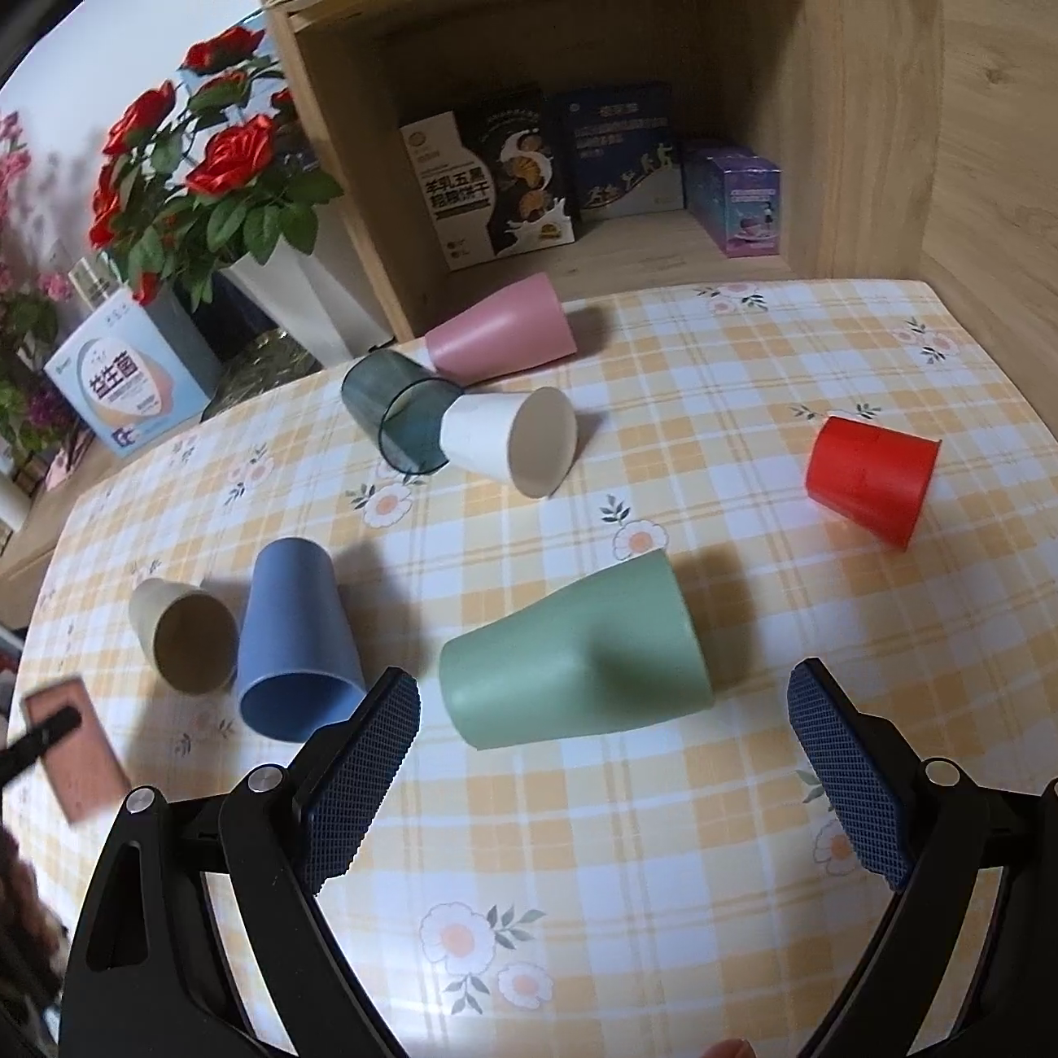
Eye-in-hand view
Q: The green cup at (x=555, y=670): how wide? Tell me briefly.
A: Probably around 6.0 cm.
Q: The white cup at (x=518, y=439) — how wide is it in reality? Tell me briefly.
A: 5.1 cm wide.
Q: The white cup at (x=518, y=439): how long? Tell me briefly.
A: Somewhere around 8.4 cm.
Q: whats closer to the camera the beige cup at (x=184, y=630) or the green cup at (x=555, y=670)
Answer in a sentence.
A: It's the green cup.
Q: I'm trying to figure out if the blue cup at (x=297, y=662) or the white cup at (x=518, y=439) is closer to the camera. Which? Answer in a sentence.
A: The blue cup is closer to the camera.
